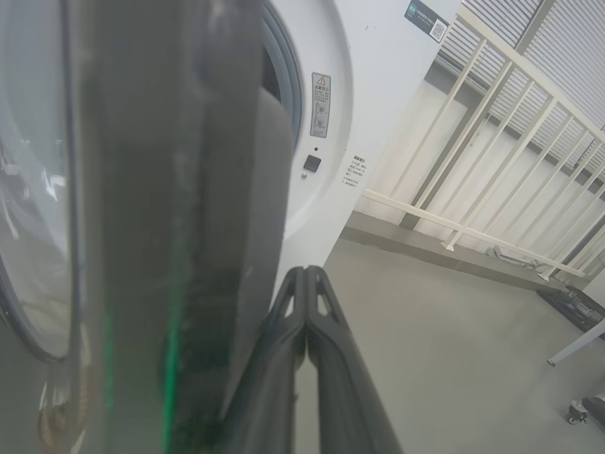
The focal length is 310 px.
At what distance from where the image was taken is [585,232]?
1706mm

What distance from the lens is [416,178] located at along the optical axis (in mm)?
1457

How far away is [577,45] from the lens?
1.163m

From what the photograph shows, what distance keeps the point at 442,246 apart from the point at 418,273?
0.972ft

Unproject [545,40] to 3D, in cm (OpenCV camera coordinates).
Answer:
(95.8, -73.8, 113.5)

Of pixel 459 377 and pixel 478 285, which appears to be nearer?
pixel 459 377

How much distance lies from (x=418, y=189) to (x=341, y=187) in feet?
3.738

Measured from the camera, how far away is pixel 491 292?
1575mm

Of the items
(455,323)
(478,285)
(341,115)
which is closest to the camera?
(341,115)

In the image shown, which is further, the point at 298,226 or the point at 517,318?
the point at 517,318

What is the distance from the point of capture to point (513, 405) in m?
0.904

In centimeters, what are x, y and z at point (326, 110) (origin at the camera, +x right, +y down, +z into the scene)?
(3.4, -16.1, 42.2)

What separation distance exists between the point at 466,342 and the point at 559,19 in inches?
50.68

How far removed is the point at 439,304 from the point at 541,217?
0.868 metres

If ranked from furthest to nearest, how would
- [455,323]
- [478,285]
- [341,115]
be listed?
[478,285] → [455,323] → [341,115]

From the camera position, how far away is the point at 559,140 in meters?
1.357

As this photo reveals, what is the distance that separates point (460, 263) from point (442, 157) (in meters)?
0.566

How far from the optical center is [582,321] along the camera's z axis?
160.6cm

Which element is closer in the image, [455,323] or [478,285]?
[455,323]

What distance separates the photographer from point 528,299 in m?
1.699

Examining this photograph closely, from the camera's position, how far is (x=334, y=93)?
0.410 meters

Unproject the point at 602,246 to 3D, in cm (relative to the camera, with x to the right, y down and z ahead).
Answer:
(182.2, 11.9, 177.0)

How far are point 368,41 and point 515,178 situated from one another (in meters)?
1.409
